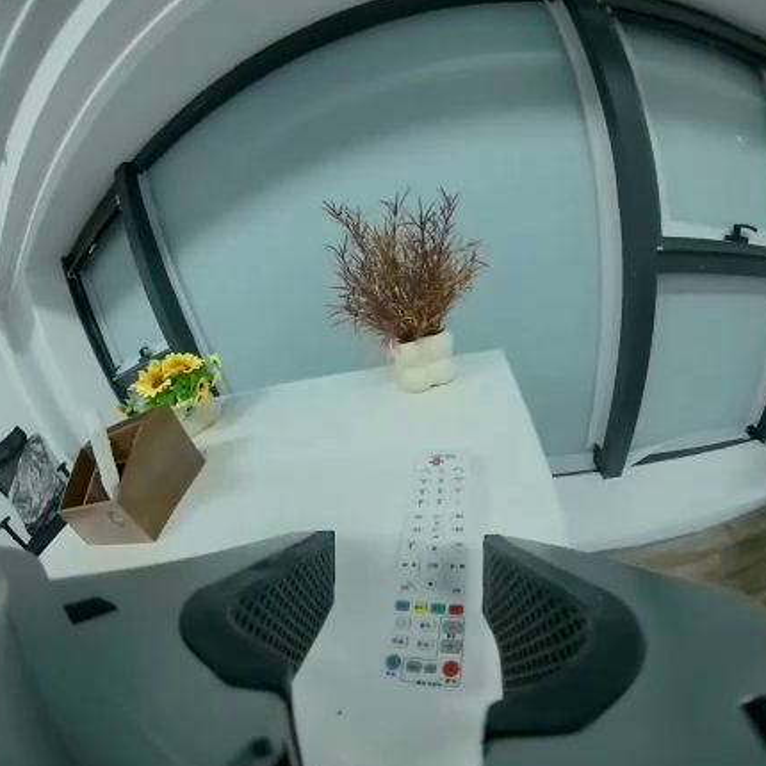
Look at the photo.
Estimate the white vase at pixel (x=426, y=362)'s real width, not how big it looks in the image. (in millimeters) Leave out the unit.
89
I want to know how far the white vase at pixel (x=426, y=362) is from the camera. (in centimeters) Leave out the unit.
37.9
